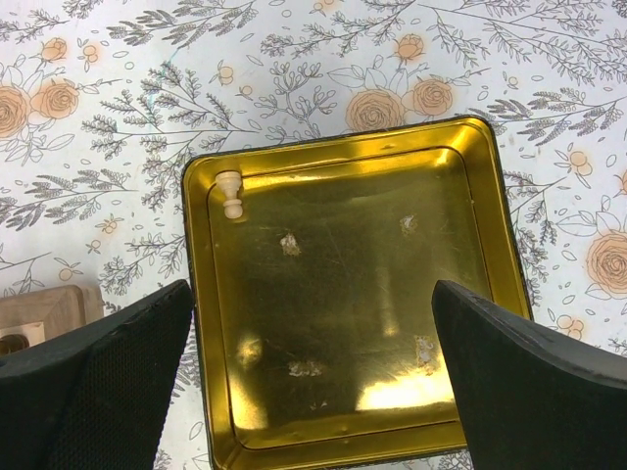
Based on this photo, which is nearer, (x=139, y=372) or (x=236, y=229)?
(x=139, y=372)

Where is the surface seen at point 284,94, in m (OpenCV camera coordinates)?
(-0.020, -0.096, 0.291)

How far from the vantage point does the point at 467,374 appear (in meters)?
0.117

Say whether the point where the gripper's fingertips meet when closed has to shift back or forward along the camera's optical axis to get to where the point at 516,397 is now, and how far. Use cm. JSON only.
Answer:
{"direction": "back", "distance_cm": 6.0}

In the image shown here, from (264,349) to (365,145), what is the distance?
0.453 feet

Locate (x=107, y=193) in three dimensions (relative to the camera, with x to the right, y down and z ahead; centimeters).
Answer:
(-13.8, -2.8, 28.4)

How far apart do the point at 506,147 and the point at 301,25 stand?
0.537 ft

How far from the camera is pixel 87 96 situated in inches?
11.63

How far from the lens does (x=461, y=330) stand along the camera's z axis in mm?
122

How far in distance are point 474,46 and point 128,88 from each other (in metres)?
0.242

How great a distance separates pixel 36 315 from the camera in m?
0.247

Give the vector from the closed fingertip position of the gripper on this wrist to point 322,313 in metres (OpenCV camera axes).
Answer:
(0.006, 0.029, 0.115)

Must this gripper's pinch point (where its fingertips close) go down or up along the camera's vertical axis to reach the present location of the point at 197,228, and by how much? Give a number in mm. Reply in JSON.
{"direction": "up", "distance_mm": 24}

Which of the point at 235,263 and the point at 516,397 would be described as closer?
the point at 516,397

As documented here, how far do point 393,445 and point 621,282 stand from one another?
0.582 ft

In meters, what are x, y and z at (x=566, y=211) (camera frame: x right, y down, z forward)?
(0.164, -0.015, 0.271)

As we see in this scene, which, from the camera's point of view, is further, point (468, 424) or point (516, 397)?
point (468, 424)

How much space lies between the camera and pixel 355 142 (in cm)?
23.8

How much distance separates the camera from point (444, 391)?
25.5 centimetres

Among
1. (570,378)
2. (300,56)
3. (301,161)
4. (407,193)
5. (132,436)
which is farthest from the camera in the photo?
(300,56)

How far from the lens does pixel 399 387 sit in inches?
10.08

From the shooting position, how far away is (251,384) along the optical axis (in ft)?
0.853

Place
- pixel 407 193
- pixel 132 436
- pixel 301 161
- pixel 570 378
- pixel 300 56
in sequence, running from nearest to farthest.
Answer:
pixel 570 378 → pixel 132 436 → pixel 301 161 → pixel 407 193 → pixel 300 56

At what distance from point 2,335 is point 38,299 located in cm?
2.9

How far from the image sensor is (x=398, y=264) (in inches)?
10.50

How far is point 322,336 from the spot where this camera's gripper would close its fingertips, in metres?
0.121

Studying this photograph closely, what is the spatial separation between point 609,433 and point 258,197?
236mm
